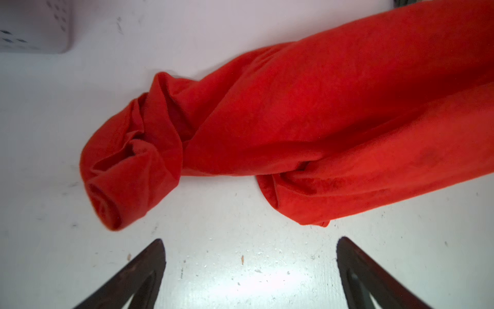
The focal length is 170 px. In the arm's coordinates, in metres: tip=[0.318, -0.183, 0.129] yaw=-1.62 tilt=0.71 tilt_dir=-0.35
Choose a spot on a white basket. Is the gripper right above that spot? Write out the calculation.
White basket: at (43, 30)
Where the gripper would land: (221, 219)
Offset right in the image ≈ -0.180 m
Offset up in the image ≈ 0.172 m
Image right, in the arm's axes = (cos(yaw), sin(yaw)) = (cos(-1.62), sin(-1.62)) = (-0.049, -0.999)
Image up, in the arm's axes = (-sin(yaw), cos(yaw)) = (0.999, -0.049)
Move = offset right × image right + offset up × image up = -0.180 × (-0.049, -0.999) + 0.172 × (0.999, -0.049) = (0.181, 0.171) m
New position = tip + move = (0.318, -0.183) + (0.181, 0.171) = (0.499, -0.012) m
Distance to move = √(0.181² + 0.171²) = 0.249 m
Lined up (within 0.02 m)? 0.249 ≥ 0.02, so no
